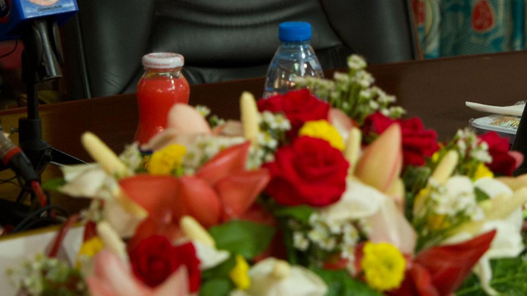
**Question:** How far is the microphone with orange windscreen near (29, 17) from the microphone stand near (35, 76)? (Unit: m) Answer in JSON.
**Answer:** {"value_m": 0.077}

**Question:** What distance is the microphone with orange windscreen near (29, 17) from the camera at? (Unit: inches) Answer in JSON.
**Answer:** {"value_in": 71.9}

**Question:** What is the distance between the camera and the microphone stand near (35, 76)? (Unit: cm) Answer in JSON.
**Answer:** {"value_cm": 187.1}

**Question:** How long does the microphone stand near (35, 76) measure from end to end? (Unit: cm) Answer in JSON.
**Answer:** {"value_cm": 18.8}

